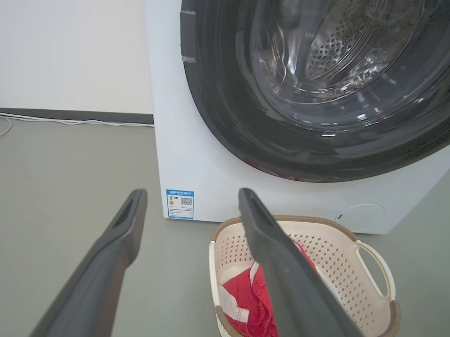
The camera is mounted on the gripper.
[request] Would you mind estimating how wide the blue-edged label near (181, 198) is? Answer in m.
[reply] About 0.067 m.
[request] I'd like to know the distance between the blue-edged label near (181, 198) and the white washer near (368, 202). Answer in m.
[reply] About 0.442 m.
